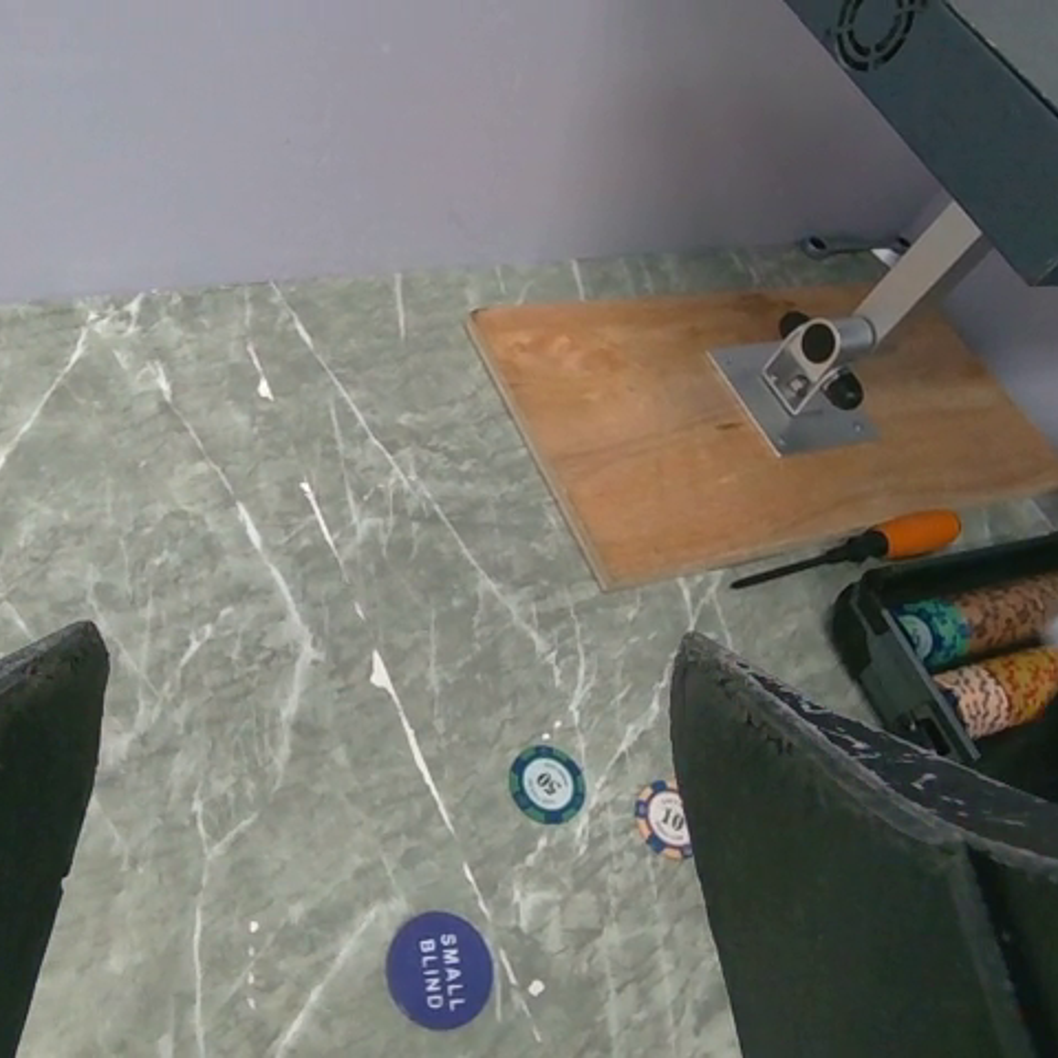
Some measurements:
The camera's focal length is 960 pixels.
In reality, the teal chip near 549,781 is 4.1 centimeters wide.
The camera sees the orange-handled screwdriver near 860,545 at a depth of 61.8 centimeters.
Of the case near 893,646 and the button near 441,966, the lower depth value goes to the button.
